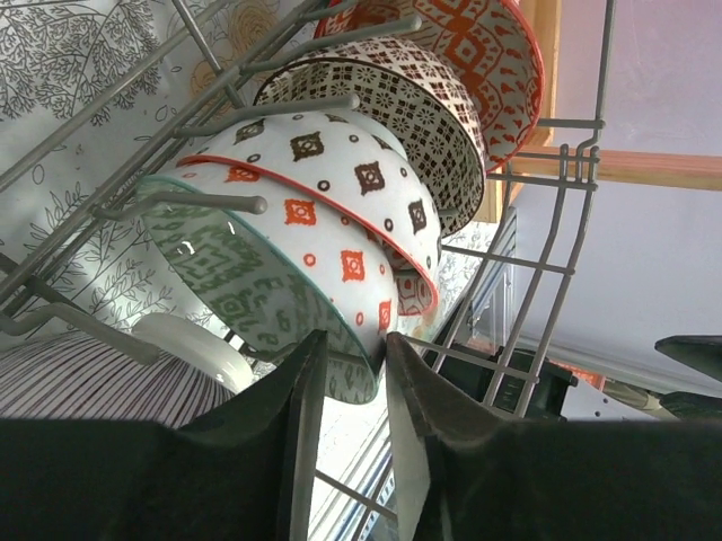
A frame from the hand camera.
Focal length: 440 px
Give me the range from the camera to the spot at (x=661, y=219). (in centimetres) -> 62.2
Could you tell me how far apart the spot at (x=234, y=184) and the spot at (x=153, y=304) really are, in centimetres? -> 12.1
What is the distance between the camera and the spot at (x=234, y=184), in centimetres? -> 12.5
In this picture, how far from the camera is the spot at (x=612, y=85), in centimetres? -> 55.3
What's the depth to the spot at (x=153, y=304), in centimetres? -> 21.7
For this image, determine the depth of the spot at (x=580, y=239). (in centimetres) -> 32.2
